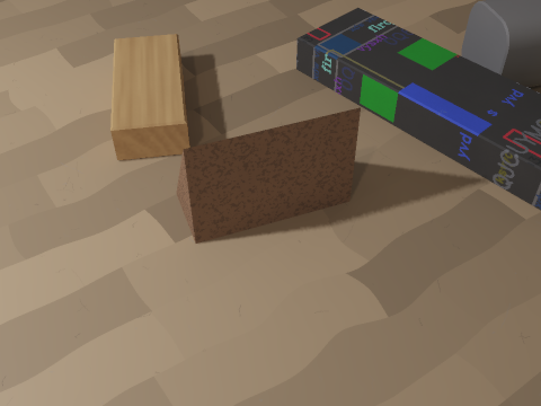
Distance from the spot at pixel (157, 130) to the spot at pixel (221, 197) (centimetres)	6 cm
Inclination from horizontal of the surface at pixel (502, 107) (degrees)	0 deg
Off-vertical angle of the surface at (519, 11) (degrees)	88 deg
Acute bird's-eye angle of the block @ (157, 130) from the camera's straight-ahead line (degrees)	8 deg
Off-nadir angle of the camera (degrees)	45 deg
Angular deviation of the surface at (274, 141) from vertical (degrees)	0 deg
